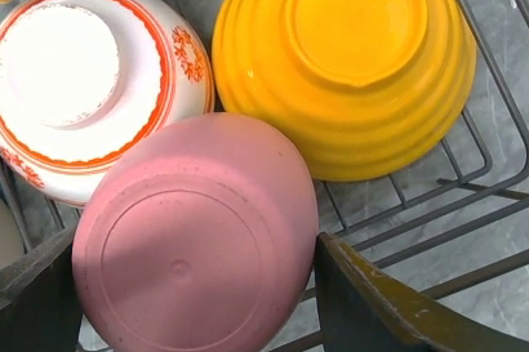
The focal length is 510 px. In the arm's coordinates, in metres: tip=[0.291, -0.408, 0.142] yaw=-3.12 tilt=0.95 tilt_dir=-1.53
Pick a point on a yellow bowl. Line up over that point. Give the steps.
Yellow bowl: pixel (343, 40)
Going straight down, the gripper lands at: (205, 242)
Offset right in the picture ~ 0.052 m
Offset up in the picture ~ 0.078 m
Picture right, in the arm's axes = (cos(yaw), sin(yaw)) = (cos(-3.12), sin(-3.12)) = (-1.000, -0.022)
Picture up, in the arm's axes = (-sin(yaw), cos(yaw)) = (0.022, -1.000)
Move = offset right * picture right + offset up * picture up = 0.052 * (-1.000, -0.022) + 0.078 * (0.022, -1.000) = (-0.050, -0.079) m
New position = tip + move = (0.291, -0.408) + (-0.050, -0.079) = (0.241, -0.487) m
Distance to move = sqrt((-0.050)**2 + (-0.079)**2) = 0.093 m
Lined up before moving (within 0.02 m)? 0.093 >= 0.02, so no
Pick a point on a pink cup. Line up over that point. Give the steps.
Pink cup: pixel (199, 224)
Going straight down, the gripper lands at: (205, 242)
Offset right in the picture ~ 0.001 m
Offset up in the picture ~ 0.005 m
Picture right, in the arm's axes = (cos(yaw), sin(yaw)) = (cos(-3.12), sin(-3.12)) = (-1.000, -0.022)
Picture up, in the arm's axes = (-sin(yaw), cos(yaw)) = (0.022, -1.000)
Move = offset right * picture right + offset up * picture up = 0.001 * (-1.000, -0.022) + 0.005 * (0.022, -1.000) = (-0.001, -0.005) m
New position = tip + move = (0.291, -0.408) + (-0.001, -0.005) = (0.290, -0.413) m
Distance to move = sqrt((-0.001)**2 + (-0.005)**2) = 0.005 m
Lined up before moving (within 0.02 m)? 0.005 < 0.02, so yes
